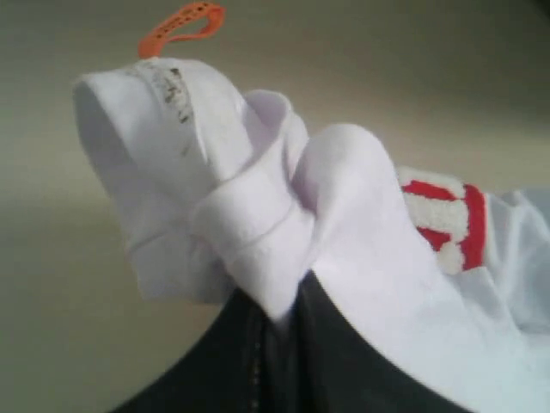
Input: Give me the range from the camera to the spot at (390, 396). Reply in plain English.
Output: Close to 6.0 cm.
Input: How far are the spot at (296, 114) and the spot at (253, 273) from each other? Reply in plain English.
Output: About 26.5 cm apart.
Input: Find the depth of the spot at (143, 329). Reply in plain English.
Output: Depth: 26.6 cm.
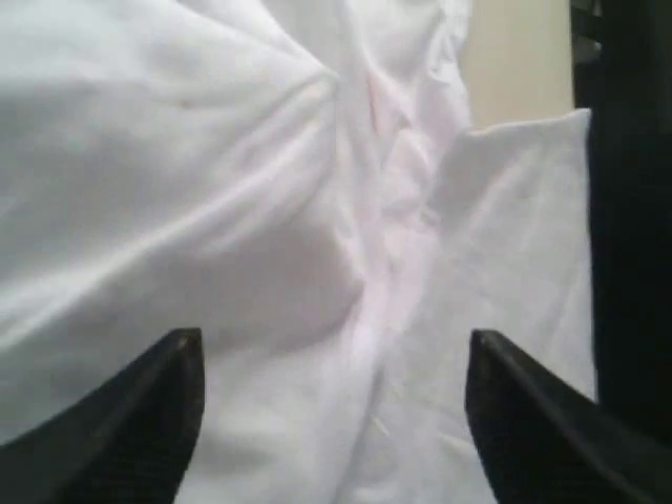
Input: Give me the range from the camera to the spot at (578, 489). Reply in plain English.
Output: Close to 7.6 cm.
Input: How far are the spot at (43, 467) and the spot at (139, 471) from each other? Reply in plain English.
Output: About 2.4 cm apart.
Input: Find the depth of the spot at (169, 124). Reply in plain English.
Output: Depth: 18.1 cm.
